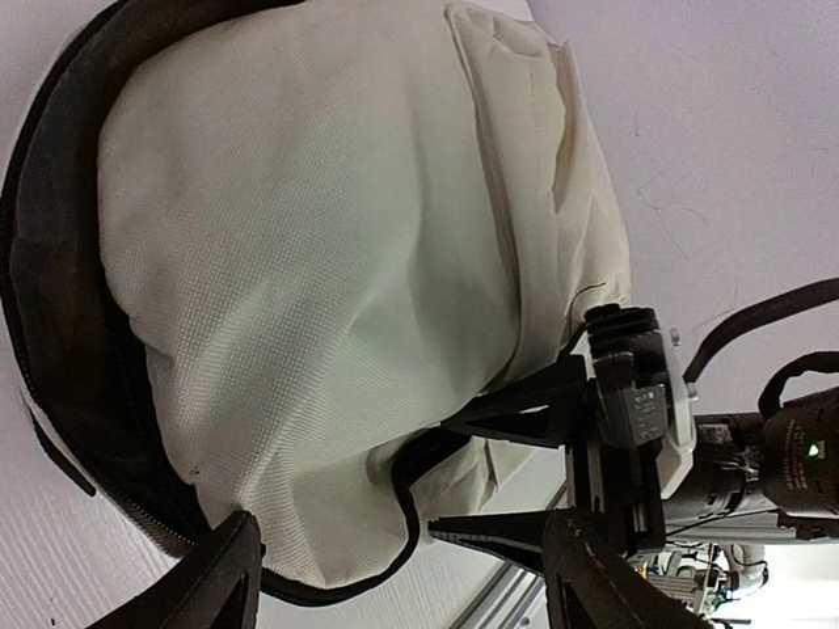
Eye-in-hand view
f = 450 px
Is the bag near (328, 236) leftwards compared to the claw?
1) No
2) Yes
2
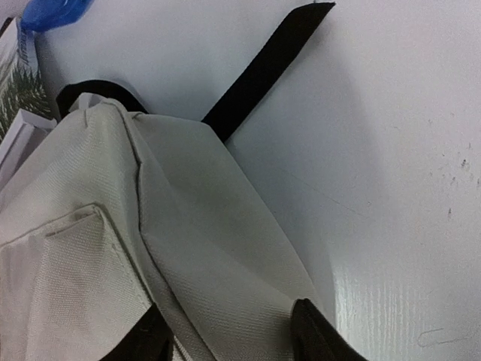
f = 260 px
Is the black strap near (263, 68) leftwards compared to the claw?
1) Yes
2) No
2
